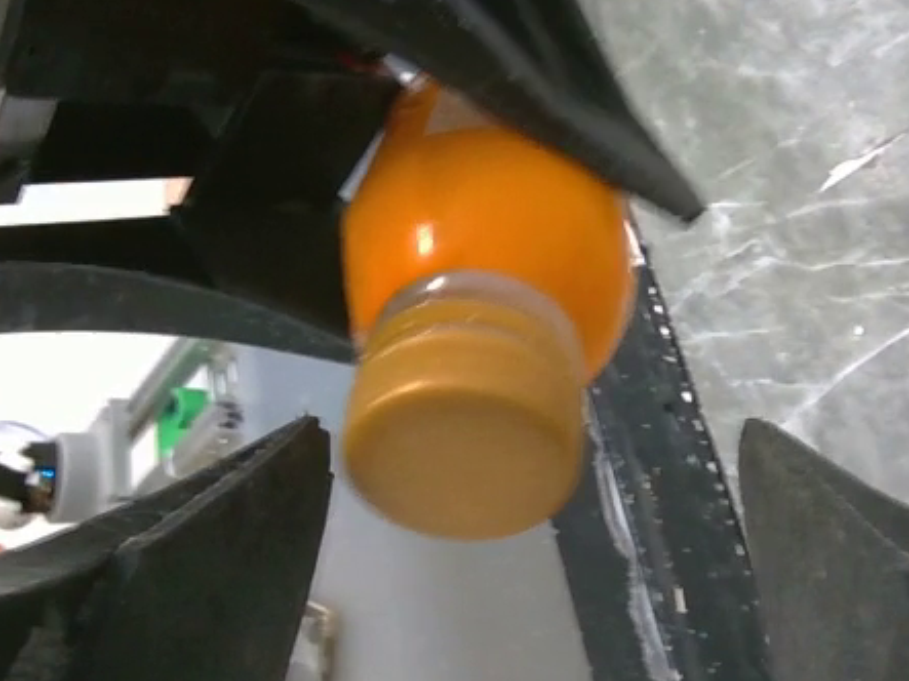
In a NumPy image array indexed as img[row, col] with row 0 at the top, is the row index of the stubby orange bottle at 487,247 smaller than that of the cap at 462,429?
Yes
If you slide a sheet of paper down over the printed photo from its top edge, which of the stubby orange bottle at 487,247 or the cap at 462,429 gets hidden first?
The stubby orange bottle
